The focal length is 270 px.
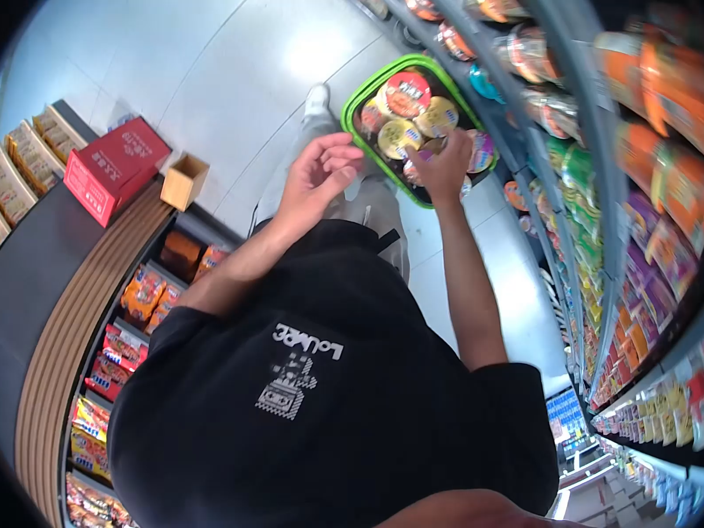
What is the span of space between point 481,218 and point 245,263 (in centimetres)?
166.6

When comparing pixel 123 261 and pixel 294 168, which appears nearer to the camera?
pixel 294 168

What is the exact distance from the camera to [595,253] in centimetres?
50.6

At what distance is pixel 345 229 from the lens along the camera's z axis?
0.50m

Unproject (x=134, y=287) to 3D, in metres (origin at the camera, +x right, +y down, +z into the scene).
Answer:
(-1.030, 0.113, 0.961)

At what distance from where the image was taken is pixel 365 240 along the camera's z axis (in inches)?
19.87

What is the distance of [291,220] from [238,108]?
3.913 ft

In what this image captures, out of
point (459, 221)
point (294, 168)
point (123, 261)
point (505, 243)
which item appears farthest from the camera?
point (505, 243)

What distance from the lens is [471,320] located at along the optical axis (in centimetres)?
40.6

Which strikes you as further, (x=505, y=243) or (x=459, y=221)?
(x=505, y=243)

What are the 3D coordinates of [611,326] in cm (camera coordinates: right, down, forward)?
(92.6, 23.5, 60.4)

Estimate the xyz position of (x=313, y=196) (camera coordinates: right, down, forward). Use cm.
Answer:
(-4.3, -7.5, 29.2)

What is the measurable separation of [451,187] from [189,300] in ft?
1.54

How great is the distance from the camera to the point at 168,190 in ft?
3.74

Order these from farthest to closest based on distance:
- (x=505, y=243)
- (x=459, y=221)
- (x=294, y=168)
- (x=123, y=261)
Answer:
(x=505, y=243) → (x=123, y=261) → (x=459, y=221) → (x=294, y=168)

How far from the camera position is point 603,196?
316 millimetres

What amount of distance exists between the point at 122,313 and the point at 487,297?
4.836 ft

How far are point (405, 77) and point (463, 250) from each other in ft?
1.95

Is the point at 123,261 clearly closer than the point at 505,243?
Yes

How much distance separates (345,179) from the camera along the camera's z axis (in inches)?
11.43

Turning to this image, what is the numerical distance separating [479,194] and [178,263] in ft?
6.24

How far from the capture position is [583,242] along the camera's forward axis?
55.1 centimetres

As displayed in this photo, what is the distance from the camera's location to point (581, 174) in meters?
0.40
